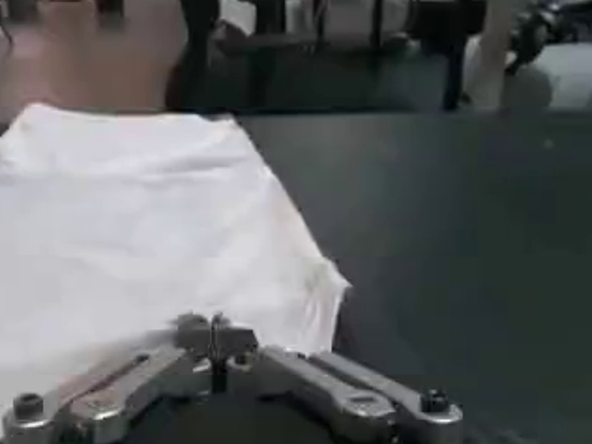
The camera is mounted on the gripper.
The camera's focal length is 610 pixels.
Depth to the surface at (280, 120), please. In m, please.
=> 0.519 m.
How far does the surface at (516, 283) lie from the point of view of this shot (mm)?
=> 330 mm.
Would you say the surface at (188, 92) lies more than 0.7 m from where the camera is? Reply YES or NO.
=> YES.
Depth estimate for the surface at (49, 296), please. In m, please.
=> 0.298 m.
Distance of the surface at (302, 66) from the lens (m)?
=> 1.656 m.
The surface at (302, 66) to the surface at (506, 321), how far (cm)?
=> 143.1 cm.
